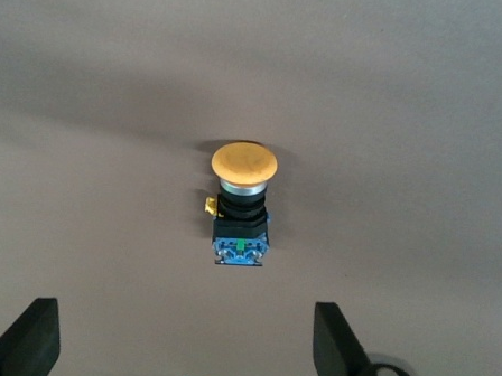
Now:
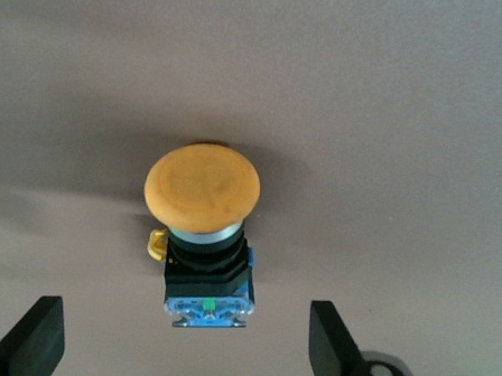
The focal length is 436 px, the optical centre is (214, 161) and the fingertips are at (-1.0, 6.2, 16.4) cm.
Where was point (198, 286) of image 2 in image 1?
[235, 229]
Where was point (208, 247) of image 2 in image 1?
[244, 199]
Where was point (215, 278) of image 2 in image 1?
[246, 223]
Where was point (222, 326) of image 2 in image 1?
[247, 264]
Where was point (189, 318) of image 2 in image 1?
[226, 257]
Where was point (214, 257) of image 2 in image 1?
[247, 207]
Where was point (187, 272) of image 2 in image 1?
[229, 219]
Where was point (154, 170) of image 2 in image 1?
[217, 153]
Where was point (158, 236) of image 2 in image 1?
[211, 201]
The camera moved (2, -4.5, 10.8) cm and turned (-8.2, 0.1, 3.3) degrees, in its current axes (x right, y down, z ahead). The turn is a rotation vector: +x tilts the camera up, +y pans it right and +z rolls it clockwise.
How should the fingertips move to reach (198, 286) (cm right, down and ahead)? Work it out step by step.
In image 1: (235, 229)
Lens distortion: small
With the camera's turn undone = (235, 229) rotated by (8.2, -0.1, -3.3) degrees = (236, 165)
Shift in y = 165 - 286 = -121 px
Pixels from centre = 165 - 161 = 4 px
Depth = (focal length × move down - pixels from centre × move ahead) / shift = (436 × (-4.5) - 4 × 10.8) / (-121) = (-1962 - 43.2) / (-121) = -2005.2 / (-121) = 16.6 cm
Right of the camera = (x - centre x) × depth / focal length = (198 - 214) × 16.6 / 436 = -0.6 cm
Down from the camera = (y - centre y) × depth / focal length = (286 - 161) × 16.6 / 436 = 4.8 cm
Offset = (right, down, depth) - fingertips = (-0.6, 4.8, 16.6) - (-1.0, 6.2, 16.4) = (0.4, -1.4, 0.2) cm
Between the fingers? maybe
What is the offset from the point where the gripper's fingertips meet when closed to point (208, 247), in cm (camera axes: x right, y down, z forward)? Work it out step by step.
In image 1: (244, 199)
Lens distortion: small
With the camera's turn undone = (244, 199) rotated by (8.2, -0.1, -3.3) degrees = (244, 135)
Shift in y = 135 - 247 = -112 px
Pixels from centre = 135 - 161 = -26 px
Depth = (focal length × move down - pixels from centre × move ahead) / shift = (436 × (-4.5) - (-26) × 10.8) / (-112) = (-1962 - (-280.8)) / (-112) = -1681.2 / (-112) = 15.0 cm
Right of the camera = (x - centre x) × depth / focal length = (208 - 214) × 15.0 / 436 = -0.2 cm
Down from the camera = (y - centre y) × depth / focal length = (247 - 161) × 15.0 / 436 = 3.0 cm
Offset = (right, down, depth) - fingertips = (-0.2, 3.0, 15.0) - (-1.0, 6.2, 16.4) = (0.8, -3.2, -1.4) cm
Between the fingers? no
